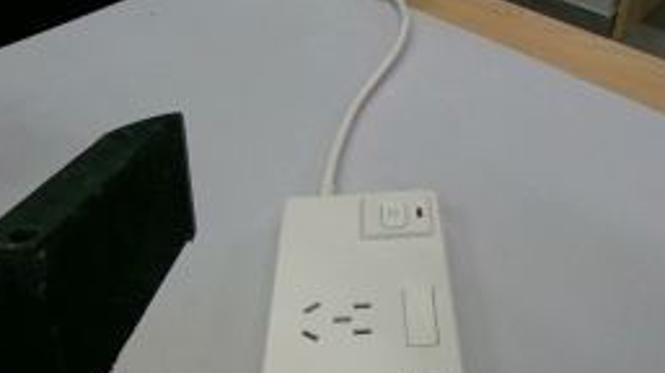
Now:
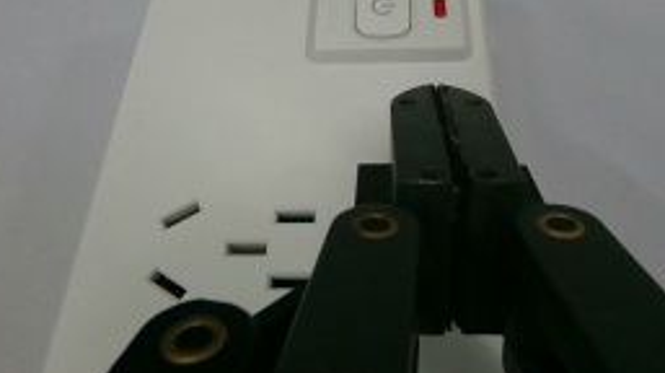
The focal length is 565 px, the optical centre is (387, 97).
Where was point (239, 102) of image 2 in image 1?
[332, 259]
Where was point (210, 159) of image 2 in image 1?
[322, 284]
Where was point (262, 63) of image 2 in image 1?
[340, 241]
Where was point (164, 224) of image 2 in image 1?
[305, 311]
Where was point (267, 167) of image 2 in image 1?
[348, 286]
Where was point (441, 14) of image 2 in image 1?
[420, 216]
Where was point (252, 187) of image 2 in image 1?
[342, 295]
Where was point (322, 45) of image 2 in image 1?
[367, 232]
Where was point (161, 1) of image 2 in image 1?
[289, 214]
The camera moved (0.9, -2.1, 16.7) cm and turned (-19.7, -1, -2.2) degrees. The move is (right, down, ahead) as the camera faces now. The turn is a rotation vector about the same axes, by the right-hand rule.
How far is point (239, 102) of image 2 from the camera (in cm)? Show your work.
In image 1: (332, 259)
Lens distortion: small
Corrected for the turn = (332, 259) rotated by (19.7, 1, 2.2) degrees = (342, 58)
Disparity in x = 342 - 239 = 103 px
Pixels from centre = 342 - 387 = -45 px
Depth = (focal length * move right - pixels from centre * move ahead) / disparity = (565 * 0.9 - (-45) * 16.7) / 103 = (508.5 - (-751.5)) / 103 = 1260 / 103 = 12.2 cm
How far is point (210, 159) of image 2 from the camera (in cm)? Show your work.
In image 1: (322, 284)
Lens distortion: small
Corrected for the turn = (322, 284) rotated by (19.7, 1, 2.2) degrees = (332, 81)
Disparity in x = 332 - 210 = 122 px
Pixels from centre = 332 - 387 = -55 px
Depth = (focal length * move right - pixels from centre * move ahead) / disparity = (565 * 0.9 - (-55) * 16.7) / 122 = (508.5 - (-918.5)) / 122 = 1427 / 122 = 11.7 cm
